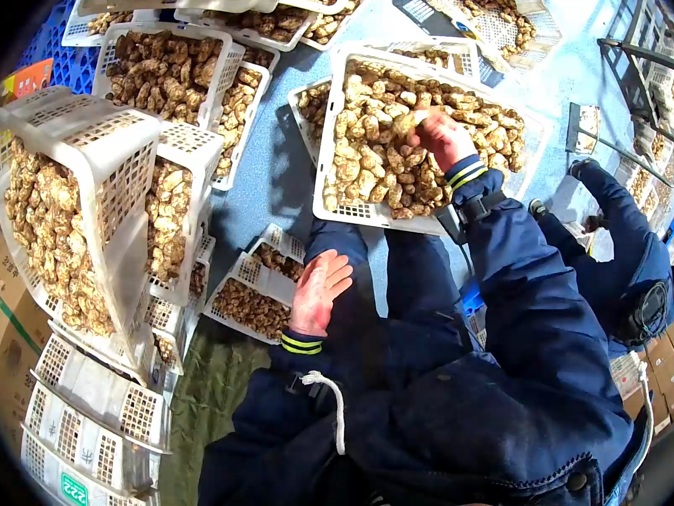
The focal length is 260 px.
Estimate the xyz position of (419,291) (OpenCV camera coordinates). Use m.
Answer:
(0.183, 0.086, 0.558)

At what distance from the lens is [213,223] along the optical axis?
3.719 ft

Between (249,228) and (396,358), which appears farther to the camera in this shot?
(249,228)

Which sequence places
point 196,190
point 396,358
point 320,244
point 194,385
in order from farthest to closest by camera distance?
point 194,385, point 320,244, point 396,358, point 196,190

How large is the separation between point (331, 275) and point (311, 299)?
7.7cm

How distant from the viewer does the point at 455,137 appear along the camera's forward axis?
340 millimetres

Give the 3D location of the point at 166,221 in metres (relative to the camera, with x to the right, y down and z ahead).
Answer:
(-0.310, -0.056, 0.393)

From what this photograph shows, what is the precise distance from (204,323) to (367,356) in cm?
125.1

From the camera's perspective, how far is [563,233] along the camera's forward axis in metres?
0.854

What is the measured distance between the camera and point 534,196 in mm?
1003

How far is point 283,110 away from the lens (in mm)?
803

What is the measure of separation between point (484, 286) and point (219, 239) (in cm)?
116.7

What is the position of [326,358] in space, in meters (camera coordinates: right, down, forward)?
(-0.018, 0.164, 0.380)

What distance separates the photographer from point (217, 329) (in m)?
1.402

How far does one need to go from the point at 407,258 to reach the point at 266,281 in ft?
1.878

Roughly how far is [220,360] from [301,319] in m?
1.227

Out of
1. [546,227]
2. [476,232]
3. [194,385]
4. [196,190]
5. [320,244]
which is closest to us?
[196,190]

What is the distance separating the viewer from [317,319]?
386 mm

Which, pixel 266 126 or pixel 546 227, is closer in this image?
pixel 266 126

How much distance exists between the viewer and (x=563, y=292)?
0.757 ft

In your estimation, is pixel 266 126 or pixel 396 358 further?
pixel 266 126

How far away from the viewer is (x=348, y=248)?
2.177 ft

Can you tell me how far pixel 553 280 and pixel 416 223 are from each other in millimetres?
345
